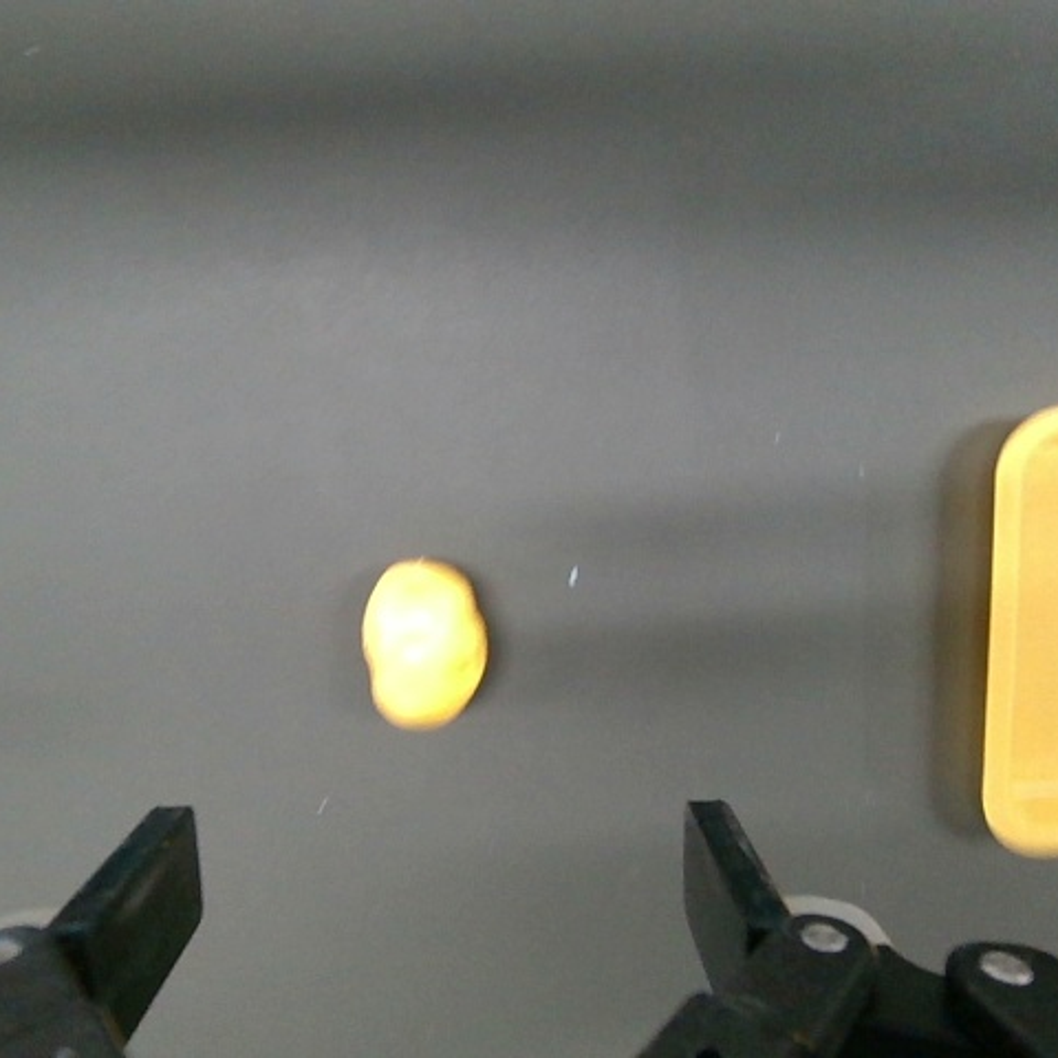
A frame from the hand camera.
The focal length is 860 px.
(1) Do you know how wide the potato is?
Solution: 7.2 cm.
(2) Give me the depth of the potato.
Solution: 47.6 cm.
